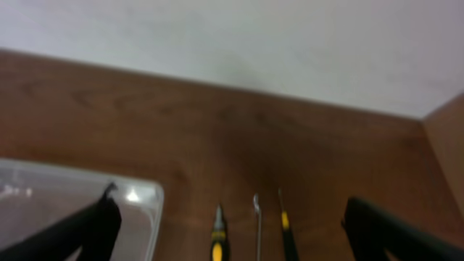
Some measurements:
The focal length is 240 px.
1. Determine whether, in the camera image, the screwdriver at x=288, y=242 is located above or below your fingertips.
below
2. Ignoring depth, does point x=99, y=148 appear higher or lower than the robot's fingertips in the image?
higher
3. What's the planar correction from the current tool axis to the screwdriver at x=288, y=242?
10.6 centimeters right, 29.4 centimeters down
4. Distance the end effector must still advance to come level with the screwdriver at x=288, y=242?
23.3 centimeters
